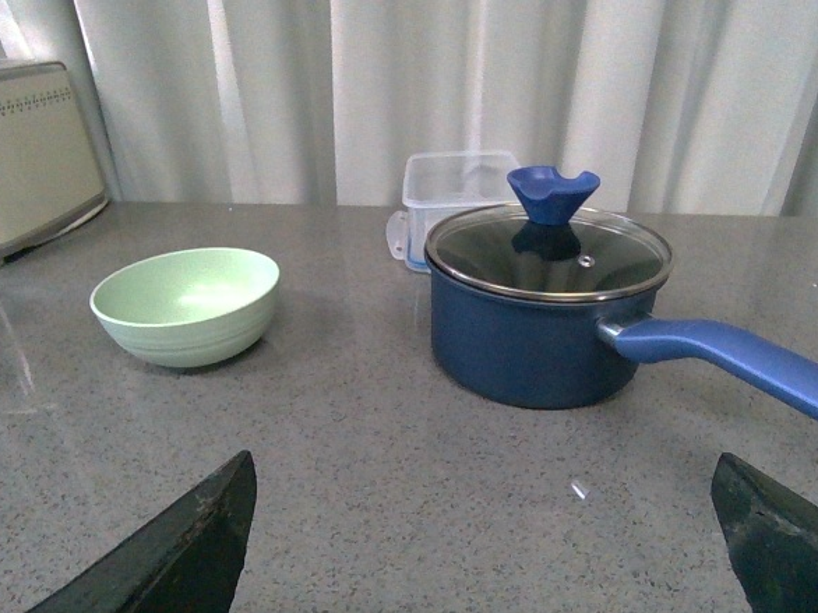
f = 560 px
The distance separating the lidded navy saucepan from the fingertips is 9.8 in.
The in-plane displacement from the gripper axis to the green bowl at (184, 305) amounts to 8.6 in left and 5.6 in down.
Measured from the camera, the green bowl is 18.7 in away.
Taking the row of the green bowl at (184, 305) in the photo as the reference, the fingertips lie below it.
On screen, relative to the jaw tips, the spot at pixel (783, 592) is lower.
